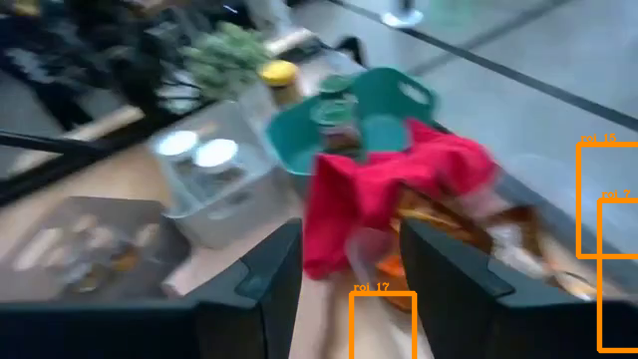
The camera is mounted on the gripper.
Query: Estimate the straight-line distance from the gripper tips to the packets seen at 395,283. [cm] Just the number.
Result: 20.8
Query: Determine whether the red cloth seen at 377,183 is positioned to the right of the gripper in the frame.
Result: Yes
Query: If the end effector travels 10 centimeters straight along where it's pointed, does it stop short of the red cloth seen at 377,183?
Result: Yes
